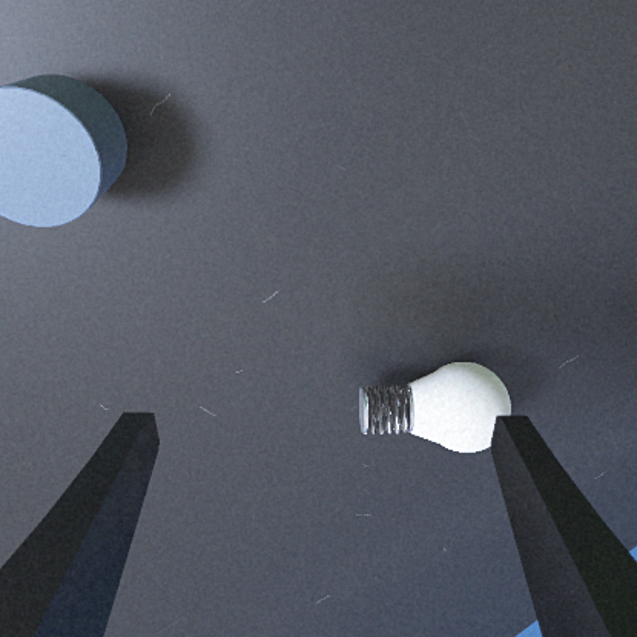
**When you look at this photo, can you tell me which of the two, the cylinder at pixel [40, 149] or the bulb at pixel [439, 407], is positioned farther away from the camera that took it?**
The bulb.

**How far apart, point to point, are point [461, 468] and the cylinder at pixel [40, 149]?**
Approximately 19.1 centimetres.

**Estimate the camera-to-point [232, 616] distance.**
Approximately 27.2 centimetres.

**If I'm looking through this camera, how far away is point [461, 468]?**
Approximately 22.8 centimetres.

